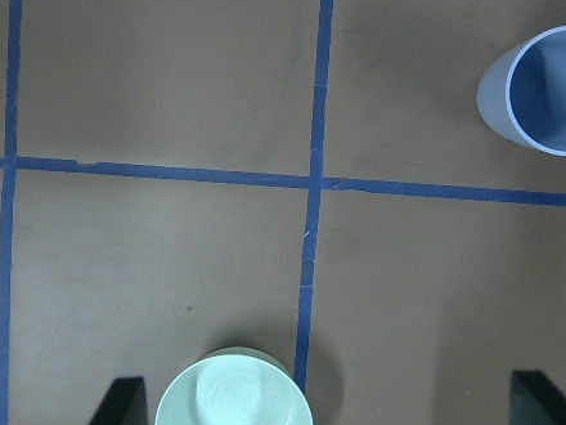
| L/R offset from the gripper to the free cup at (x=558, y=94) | Right: 19 cm. |
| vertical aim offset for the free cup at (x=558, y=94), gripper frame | Up: 8 cm. |
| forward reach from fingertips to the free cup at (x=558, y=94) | 29 cm. |
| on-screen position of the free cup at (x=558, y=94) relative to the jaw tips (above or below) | Above. |
